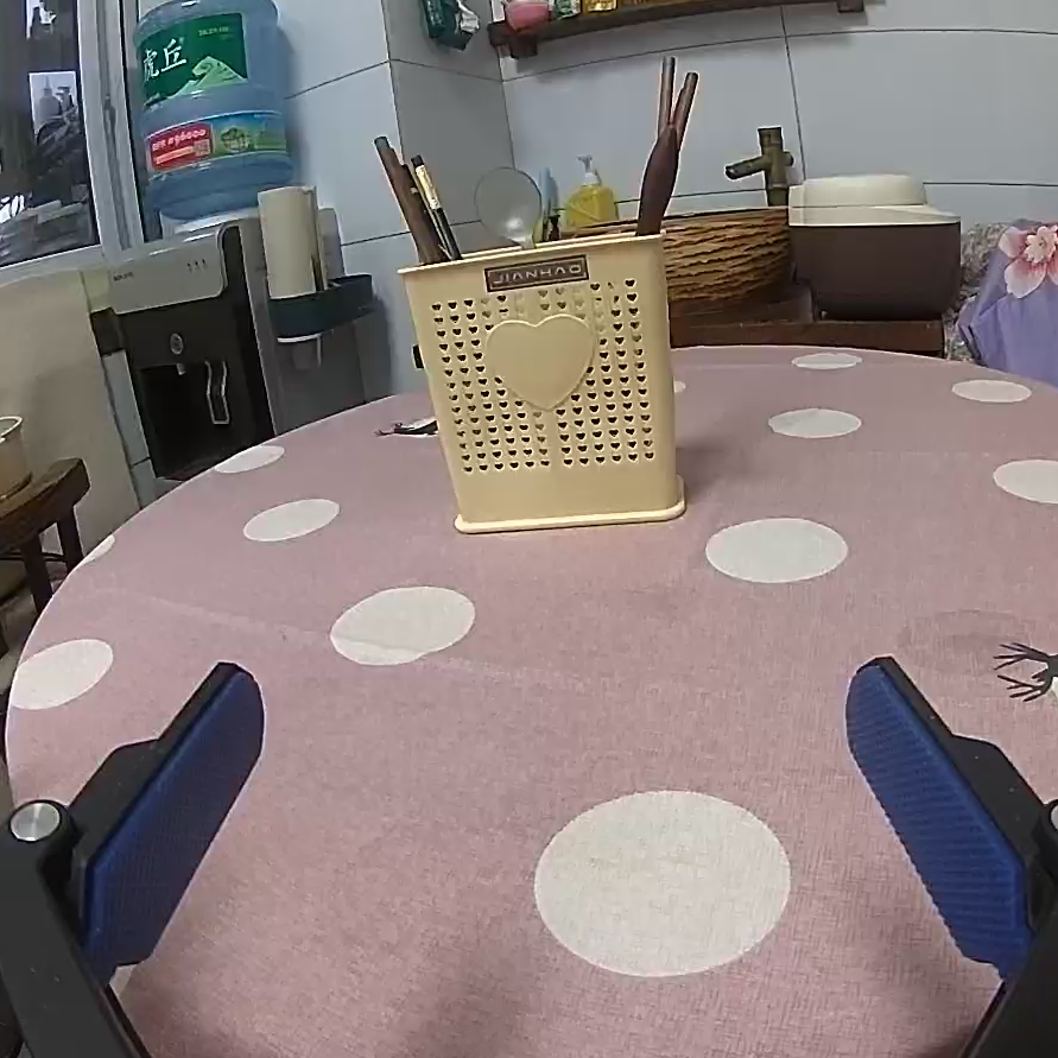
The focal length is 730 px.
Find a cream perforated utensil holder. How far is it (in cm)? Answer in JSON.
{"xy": [549, 343], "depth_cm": 37.7}
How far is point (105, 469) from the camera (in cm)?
111.9
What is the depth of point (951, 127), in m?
1.10
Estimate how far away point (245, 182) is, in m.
1.06
